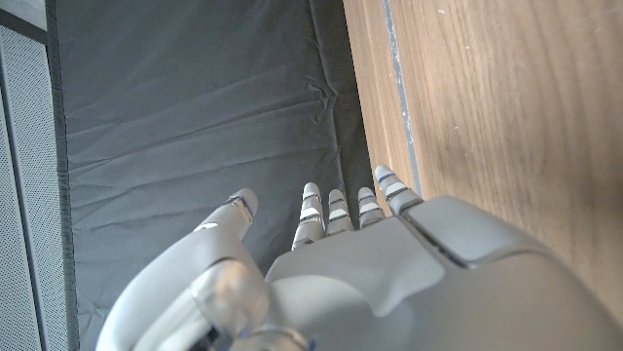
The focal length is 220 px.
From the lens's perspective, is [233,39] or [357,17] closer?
[357,17]

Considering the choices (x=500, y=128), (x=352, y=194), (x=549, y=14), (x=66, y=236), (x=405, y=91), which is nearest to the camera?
(x=549, y=14)

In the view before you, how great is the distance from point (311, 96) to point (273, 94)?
3.77 inches

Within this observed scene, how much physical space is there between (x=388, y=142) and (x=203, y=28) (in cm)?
56.3

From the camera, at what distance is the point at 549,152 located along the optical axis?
0.105 m

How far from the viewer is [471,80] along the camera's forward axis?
0.488 feet

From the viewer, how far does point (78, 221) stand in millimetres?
581

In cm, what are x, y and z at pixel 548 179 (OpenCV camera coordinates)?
(12.0, -0.1, 10.8)

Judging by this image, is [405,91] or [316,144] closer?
[405,91]

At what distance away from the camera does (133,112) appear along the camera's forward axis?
585 mm

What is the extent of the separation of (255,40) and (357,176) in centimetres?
41.3

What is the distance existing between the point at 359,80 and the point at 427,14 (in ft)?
1.042

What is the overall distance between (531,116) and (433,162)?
0.111 meters

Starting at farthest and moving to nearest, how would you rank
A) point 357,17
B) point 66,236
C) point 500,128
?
point 66,236
point 357,17
point 500,128

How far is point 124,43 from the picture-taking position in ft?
1.988

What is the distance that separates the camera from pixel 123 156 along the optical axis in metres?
0.578

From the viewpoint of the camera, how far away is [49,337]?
56.1cm

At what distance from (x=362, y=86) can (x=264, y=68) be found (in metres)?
0.252

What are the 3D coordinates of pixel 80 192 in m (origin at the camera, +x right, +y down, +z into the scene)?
(-0.614, 0.028, 0.587)

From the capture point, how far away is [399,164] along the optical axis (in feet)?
1.059

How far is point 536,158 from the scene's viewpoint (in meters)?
0.112

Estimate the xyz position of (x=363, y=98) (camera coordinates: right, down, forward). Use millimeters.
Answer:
(128, -170, 487)

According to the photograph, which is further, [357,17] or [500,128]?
[357,17]
